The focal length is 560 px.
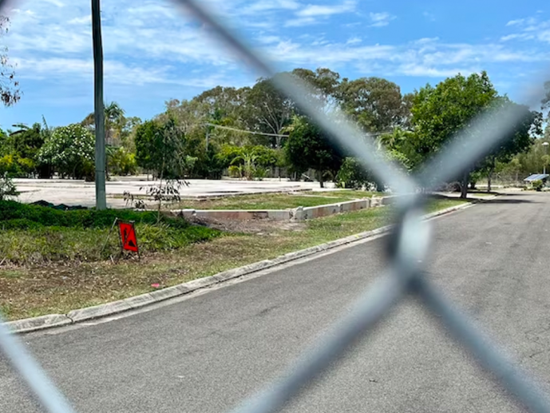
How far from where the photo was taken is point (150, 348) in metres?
4.20

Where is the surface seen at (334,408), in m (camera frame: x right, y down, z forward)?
(0.33, 1.14, 3.18)

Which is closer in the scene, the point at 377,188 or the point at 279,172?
the point at 377,188

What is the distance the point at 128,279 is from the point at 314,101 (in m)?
5.60

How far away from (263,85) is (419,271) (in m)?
1.22

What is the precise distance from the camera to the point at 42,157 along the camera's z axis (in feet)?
134

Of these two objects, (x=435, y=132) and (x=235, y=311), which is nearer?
(x=435, y=132)

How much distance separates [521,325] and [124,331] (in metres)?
3.47

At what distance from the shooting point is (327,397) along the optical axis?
10.9 feet

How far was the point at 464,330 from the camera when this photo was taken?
12.4 ft

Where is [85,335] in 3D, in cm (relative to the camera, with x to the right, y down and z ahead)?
(-154, 105, 456)

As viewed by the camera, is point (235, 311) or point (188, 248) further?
point (188, 248)

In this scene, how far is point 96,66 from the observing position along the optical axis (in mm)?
9331

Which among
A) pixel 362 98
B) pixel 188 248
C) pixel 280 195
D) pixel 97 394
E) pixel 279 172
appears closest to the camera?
pixel 362 98

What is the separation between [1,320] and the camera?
473 centimetres

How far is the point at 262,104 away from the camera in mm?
2031

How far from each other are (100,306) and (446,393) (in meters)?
3.34

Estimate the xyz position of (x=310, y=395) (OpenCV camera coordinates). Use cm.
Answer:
(21, 112, 333)

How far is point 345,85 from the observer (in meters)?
1.72

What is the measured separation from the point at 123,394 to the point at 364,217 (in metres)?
12.7

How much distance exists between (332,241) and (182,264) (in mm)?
3865

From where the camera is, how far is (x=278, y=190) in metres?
27.2

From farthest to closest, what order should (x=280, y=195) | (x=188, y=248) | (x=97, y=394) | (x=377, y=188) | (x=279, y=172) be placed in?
(x=279, y=172)
(x=280, y=195)
(x=188, y=248)
(x=97, y=394)
(x=377, y=188)
